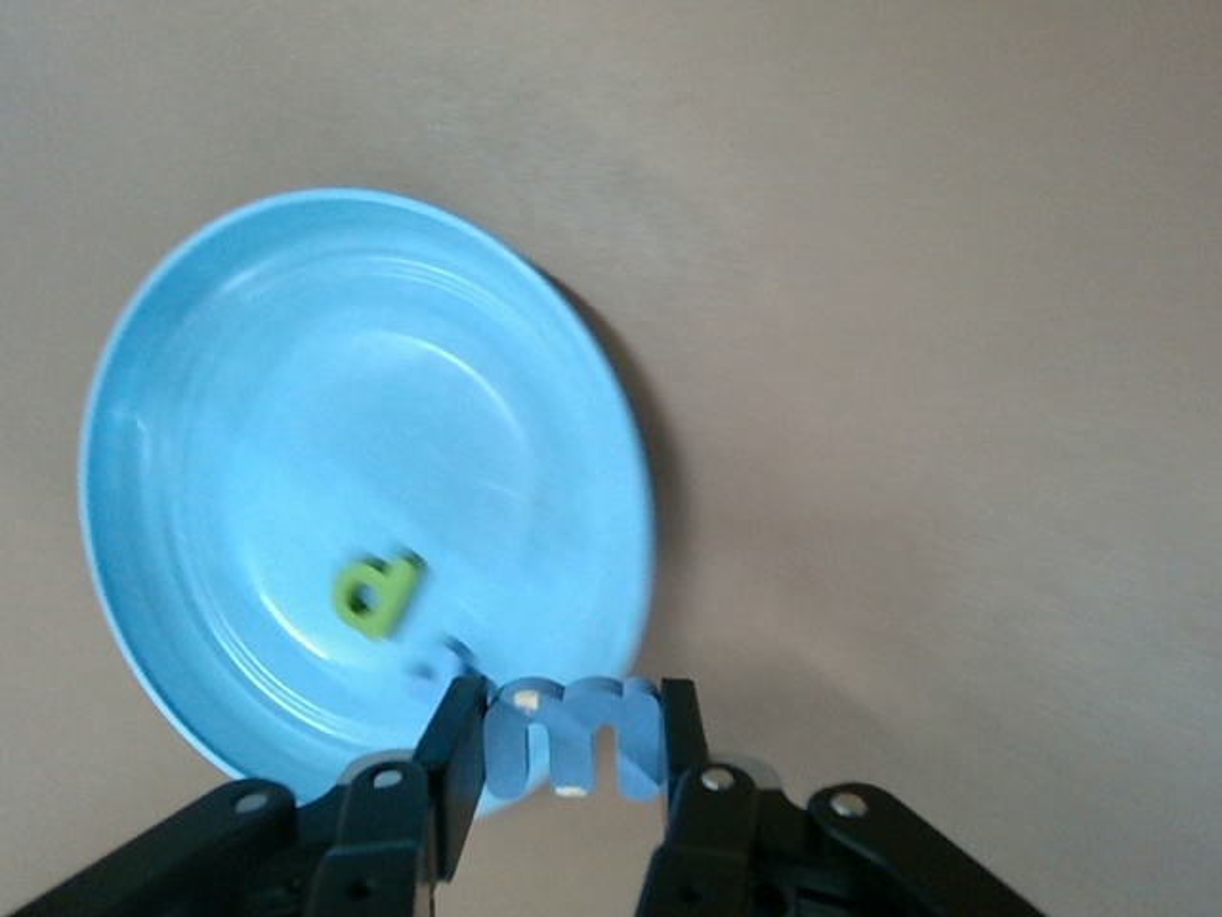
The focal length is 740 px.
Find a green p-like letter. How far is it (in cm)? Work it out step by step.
Position in the image: (375, 587)
Edges: (341, 571), (406, 603)
Size in pixels = √((406 - 341)² + (603 - 571)²) = 72 px
Physical size ≈ 2.5 cm
Depth = focal length × physical size / size in pixels = 740 × 2.5 / 72 = 25.7 cm
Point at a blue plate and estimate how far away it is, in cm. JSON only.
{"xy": [340, 383], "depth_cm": 24.1}
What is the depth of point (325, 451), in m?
0.246
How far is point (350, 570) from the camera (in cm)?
24.5
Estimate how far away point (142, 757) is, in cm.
29.0
